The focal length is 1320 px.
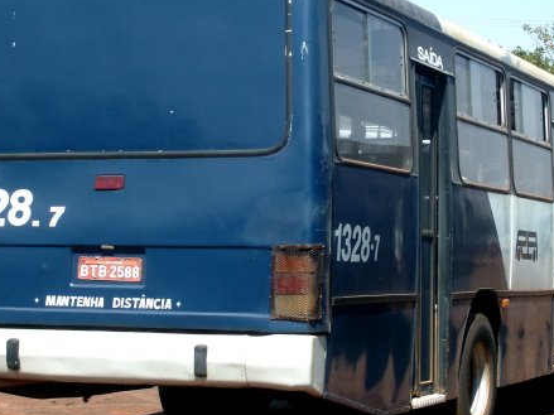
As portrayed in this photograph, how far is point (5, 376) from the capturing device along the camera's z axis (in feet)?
26.4

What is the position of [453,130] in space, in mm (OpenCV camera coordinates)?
(1326, -578, 9883)

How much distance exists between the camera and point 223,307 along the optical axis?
7649 millimetres

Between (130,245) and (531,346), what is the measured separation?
5109 mm

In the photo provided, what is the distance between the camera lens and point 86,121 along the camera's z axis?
26.8 ft

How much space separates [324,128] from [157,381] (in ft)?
5.80

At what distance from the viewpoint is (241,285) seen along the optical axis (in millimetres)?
7612

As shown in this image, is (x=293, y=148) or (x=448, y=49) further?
(x=448, y=49)

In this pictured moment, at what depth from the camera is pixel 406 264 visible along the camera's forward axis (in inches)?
348

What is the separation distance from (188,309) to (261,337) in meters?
0.52

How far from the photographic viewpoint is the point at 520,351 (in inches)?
451

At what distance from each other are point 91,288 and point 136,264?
32cm

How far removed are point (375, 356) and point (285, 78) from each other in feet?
6.10

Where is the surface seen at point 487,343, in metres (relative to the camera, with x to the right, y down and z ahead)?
(1.70, 1.10, 10.61)

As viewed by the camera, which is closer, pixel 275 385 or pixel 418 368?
pixel 275 385

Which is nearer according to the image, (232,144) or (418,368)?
(232,144)

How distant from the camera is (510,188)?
1123 centimetres

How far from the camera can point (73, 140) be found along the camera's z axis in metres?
8.18

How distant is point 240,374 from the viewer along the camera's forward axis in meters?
7.44

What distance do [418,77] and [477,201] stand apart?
147cm

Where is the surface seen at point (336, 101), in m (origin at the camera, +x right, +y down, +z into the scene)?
(0.36, -0.63, 7.89)
